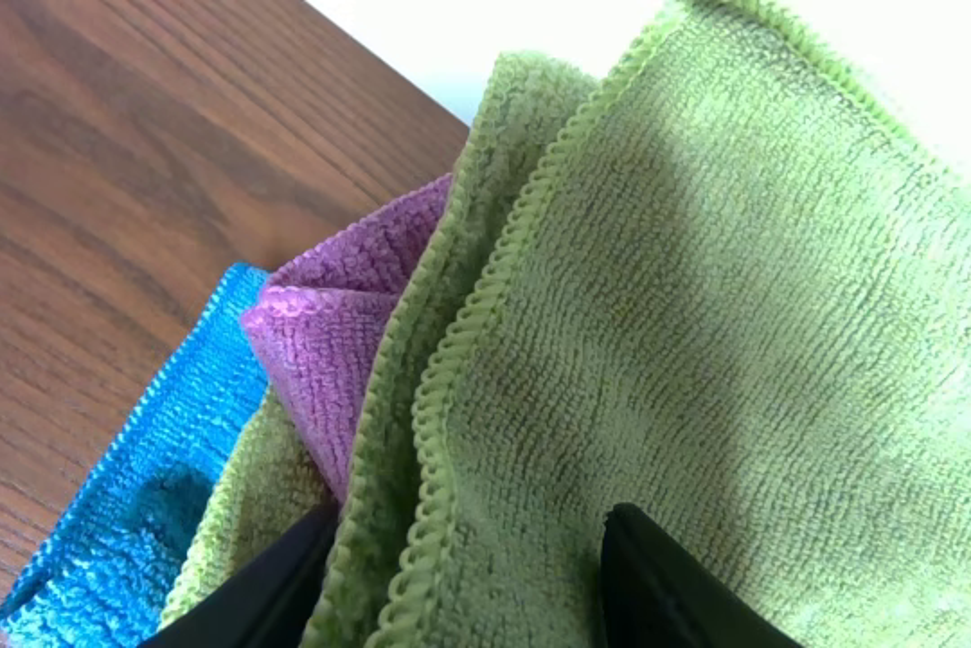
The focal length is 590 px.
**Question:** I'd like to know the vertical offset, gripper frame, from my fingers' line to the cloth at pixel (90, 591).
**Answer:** Approximately 1.0 inches down.

